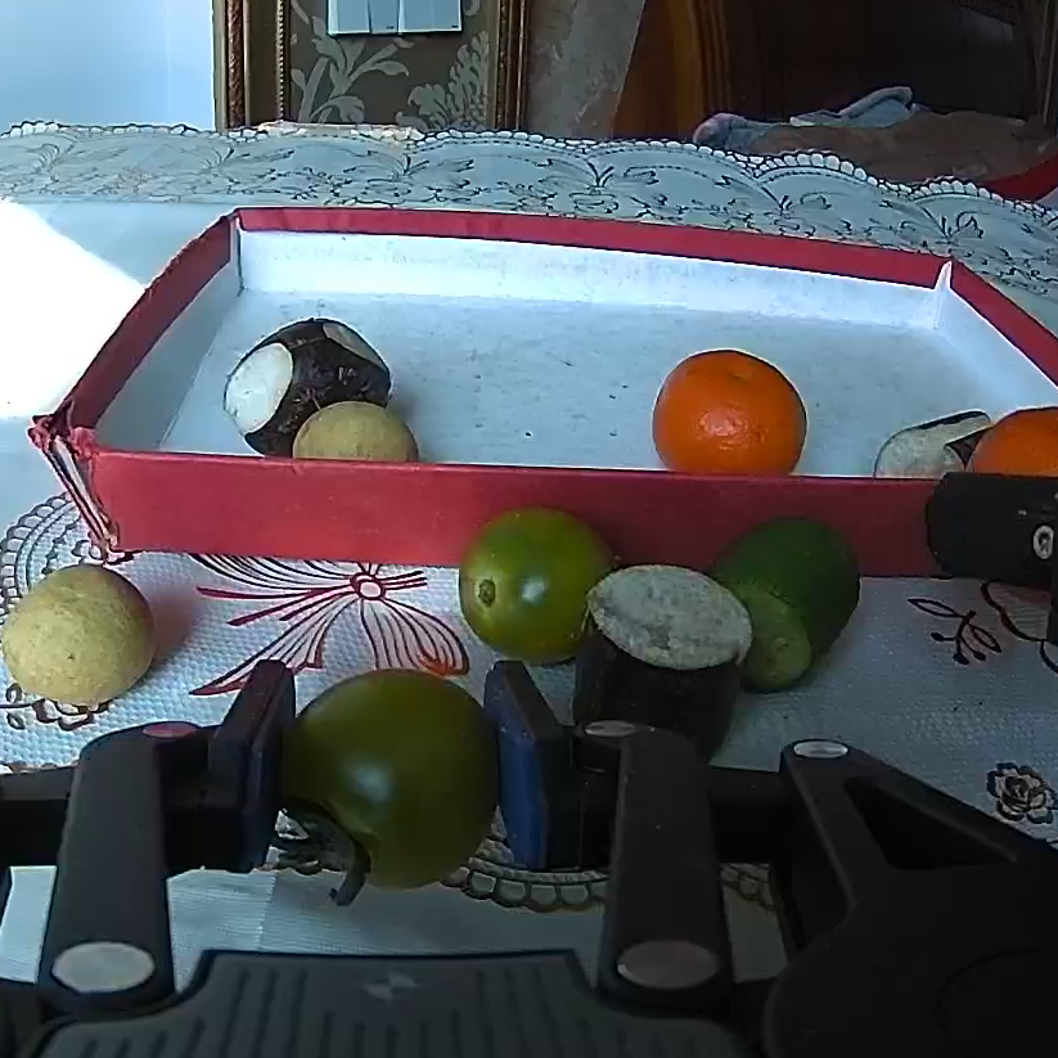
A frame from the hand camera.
The physical width of the dark green tomato at column 395, row 755 comes out to 1.2 in.
The camera sees the dark green tomato at column 395, row 755 at a depth of 4.9 in.
